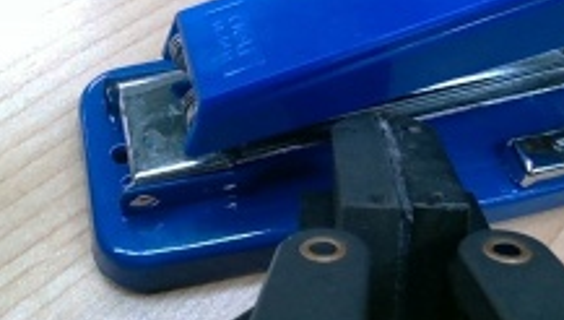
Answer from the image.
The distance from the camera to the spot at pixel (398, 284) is 2.6 in.
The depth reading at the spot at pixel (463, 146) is 4.7 in.
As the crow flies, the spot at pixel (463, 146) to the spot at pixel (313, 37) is 1.9 in.
